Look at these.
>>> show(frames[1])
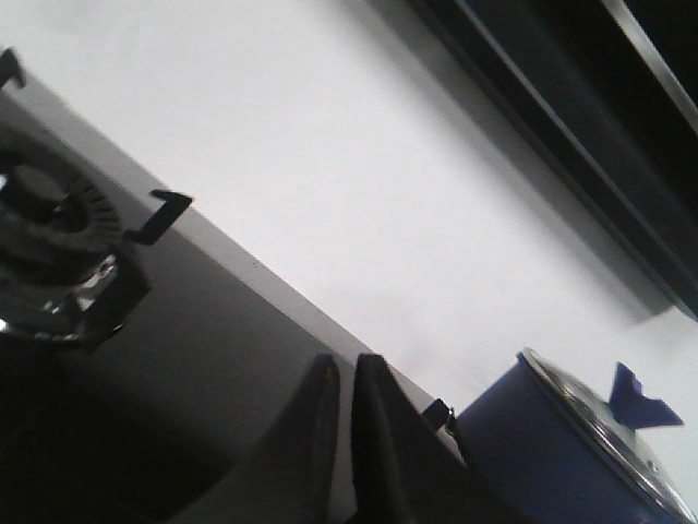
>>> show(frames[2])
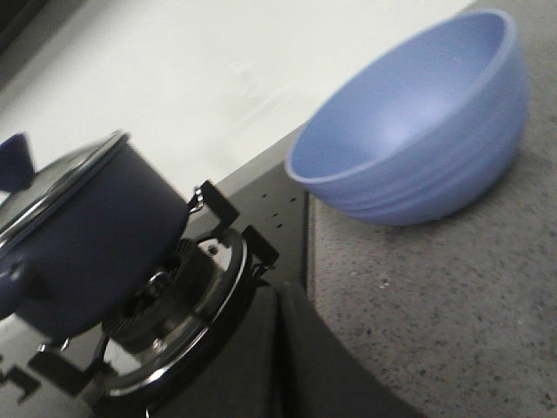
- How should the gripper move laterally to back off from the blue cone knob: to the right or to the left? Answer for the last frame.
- Right.
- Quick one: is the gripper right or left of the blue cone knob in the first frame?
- Left.
